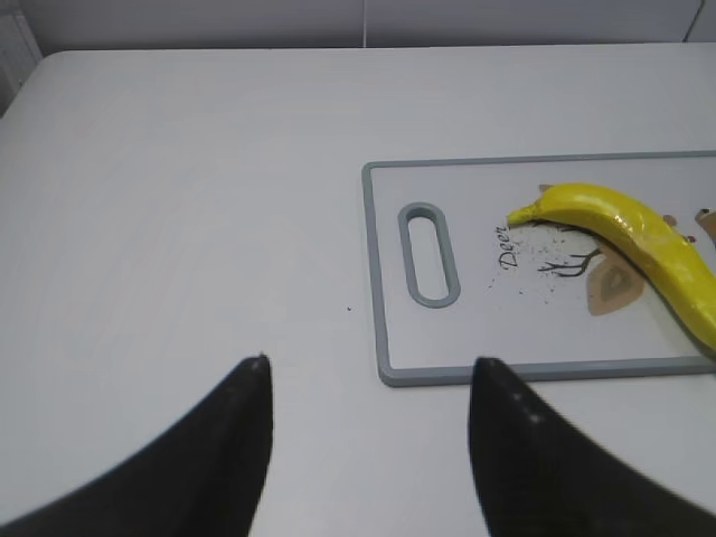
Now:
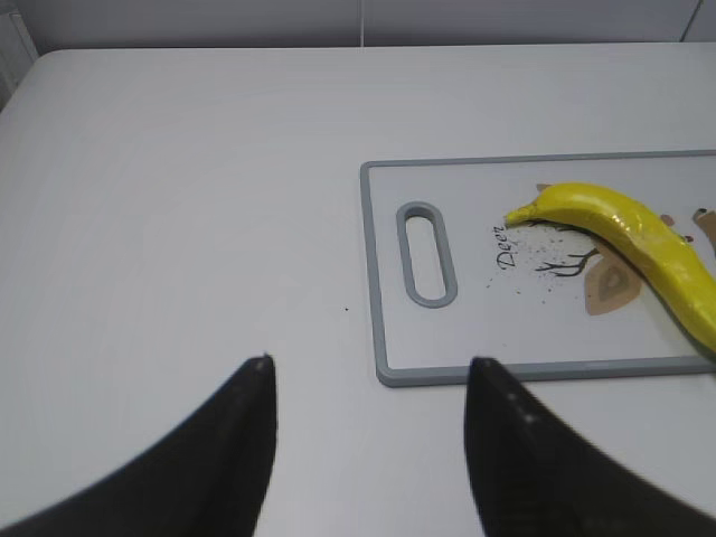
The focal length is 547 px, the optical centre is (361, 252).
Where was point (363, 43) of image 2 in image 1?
[365, 43]
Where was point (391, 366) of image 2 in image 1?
[392, 366]
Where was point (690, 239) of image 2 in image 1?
[693, 240]
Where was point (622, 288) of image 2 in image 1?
[625, 288]
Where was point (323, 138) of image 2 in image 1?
[326, 138]
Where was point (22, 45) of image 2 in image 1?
[26, 46]
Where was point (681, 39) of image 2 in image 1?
[684, 40]
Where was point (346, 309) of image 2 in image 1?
[348, 309]
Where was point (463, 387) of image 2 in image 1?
[467, 387]
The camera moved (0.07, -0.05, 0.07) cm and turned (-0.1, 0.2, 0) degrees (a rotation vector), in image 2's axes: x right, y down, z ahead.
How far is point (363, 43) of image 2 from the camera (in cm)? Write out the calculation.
Same point in image 1: (365, 43)
Lens distortion: small
Corrected for the turn = (365, 43) rotated by (0.1, -0.2, 0) degrees = (363, 42)
Parallax in y = 42 - 43 = -1 px, too small to triangulate
Depth: about 70.1 cm
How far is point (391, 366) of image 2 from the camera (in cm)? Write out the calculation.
Same point in image 1: (392, 366)
Lens distortion: small
Corrected for the turn = (392, 366) rotated by (0.1, -0.2, 0) degrees = (390, 365)
Parallax in x = 390 - 391 = -1 px, too small to triangulate
Depth: about 38.6 cm
